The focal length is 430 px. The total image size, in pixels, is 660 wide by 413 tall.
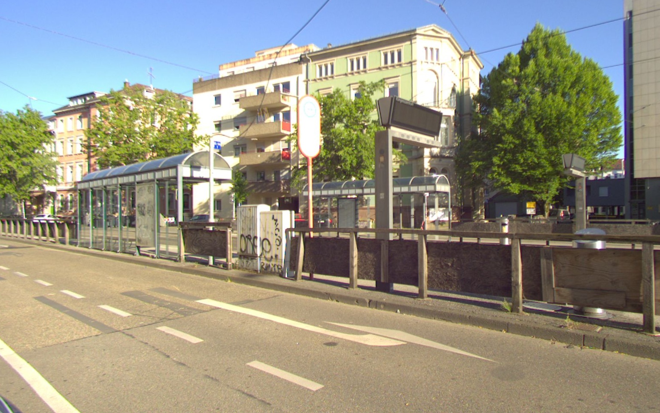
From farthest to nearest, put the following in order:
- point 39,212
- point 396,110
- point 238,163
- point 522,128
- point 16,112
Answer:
point 39,212 → point 16,112 → point 238,163 → point 522,128 → point 396,110

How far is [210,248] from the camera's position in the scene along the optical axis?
1060cm

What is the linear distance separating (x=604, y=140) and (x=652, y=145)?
128 inches

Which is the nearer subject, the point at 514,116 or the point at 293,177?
the point at 514,116

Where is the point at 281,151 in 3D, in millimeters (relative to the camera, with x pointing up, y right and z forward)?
(5256, -4665, 42636)

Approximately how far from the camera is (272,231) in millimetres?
9042

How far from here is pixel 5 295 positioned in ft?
27.0

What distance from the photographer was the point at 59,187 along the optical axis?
62.6m

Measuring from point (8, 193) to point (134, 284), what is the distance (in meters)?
60.4

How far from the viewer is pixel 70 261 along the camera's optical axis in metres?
14.1

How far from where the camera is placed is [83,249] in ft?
55.8

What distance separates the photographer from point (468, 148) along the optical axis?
3951 cm

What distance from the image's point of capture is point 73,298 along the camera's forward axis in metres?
7.74

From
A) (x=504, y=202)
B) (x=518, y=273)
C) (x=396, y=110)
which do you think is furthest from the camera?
(x=504, y=202)

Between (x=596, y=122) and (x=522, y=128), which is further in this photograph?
(x=596, y=122)

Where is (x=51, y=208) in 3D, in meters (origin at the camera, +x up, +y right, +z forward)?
(-0.23, -40.16, 64.44)

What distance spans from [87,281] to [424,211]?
46.9 feet

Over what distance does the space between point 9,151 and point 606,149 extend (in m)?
63.2

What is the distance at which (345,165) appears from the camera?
3017cm

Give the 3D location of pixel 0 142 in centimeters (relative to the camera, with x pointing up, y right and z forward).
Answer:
(743, -3915, 5346)

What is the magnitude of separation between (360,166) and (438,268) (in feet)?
93.2

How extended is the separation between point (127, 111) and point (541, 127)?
37371 millimetres

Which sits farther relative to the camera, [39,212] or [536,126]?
[39,212]
